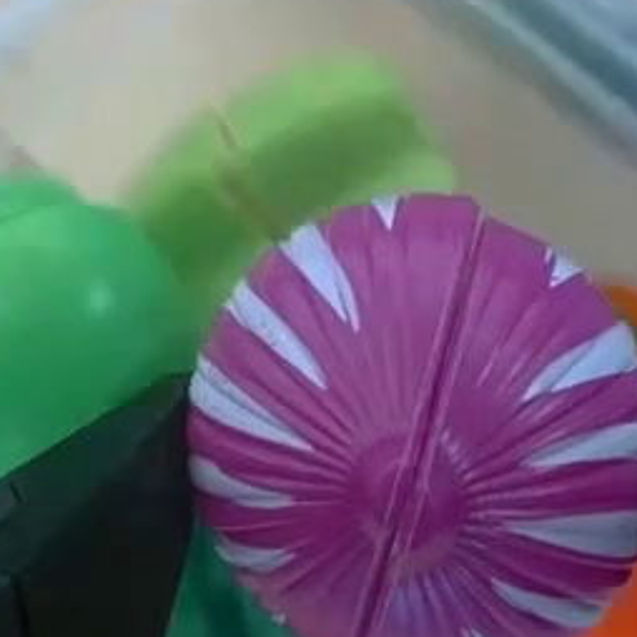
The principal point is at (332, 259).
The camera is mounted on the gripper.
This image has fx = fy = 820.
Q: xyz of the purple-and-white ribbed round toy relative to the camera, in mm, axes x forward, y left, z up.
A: [84, -9, -19]
